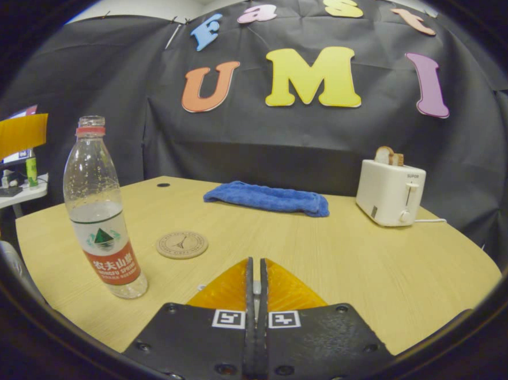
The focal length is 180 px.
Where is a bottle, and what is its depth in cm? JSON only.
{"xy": [120, 265], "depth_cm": 12.4}
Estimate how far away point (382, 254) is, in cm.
24.6
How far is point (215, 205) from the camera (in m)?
0.493
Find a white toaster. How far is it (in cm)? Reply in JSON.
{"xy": [392, 183], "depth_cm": 33.3}
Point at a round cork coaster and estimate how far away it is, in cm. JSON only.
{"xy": [181, 244], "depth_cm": 27.4}
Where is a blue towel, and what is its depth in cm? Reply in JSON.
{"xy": [261, 197], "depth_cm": 51.7}
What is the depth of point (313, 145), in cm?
60.1
